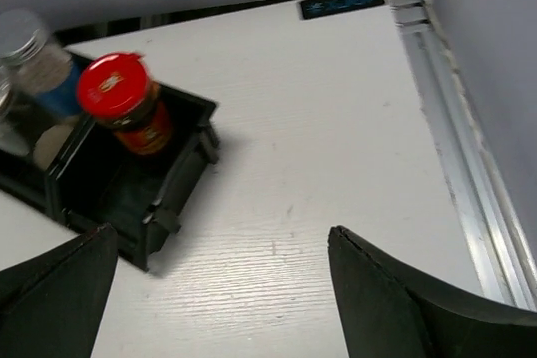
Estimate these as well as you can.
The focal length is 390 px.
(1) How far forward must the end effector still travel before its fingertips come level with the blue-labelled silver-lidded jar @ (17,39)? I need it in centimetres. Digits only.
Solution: 25.9
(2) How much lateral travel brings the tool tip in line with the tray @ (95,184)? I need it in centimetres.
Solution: 15.9 to the left
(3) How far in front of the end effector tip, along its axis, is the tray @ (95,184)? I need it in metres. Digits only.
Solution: 0.204
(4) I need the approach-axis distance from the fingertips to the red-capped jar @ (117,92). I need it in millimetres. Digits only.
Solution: 200
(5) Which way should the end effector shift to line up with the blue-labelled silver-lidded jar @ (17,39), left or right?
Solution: left
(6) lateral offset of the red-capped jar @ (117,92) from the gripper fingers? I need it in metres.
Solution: 0.101 to the left
